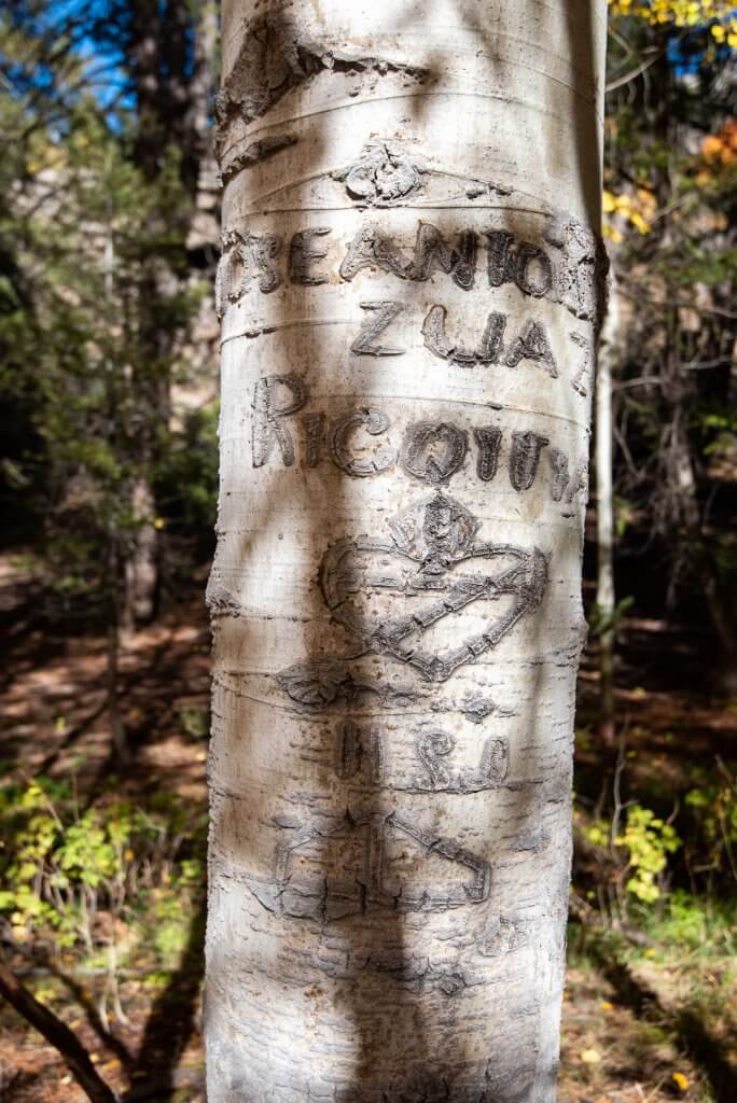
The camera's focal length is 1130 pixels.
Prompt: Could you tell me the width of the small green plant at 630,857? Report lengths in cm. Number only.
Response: 31

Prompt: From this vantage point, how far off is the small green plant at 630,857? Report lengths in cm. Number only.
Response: 406

